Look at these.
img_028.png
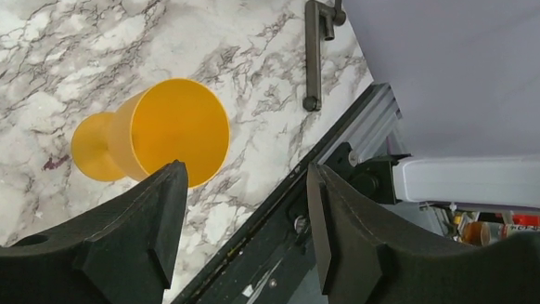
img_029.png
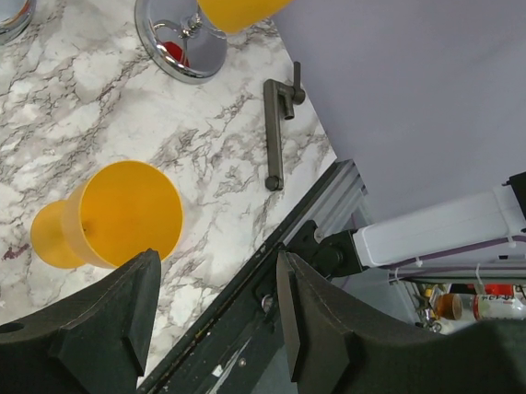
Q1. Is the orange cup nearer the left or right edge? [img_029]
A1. left

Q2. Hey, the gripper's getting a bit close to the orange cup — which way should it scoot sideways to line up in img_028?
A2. left

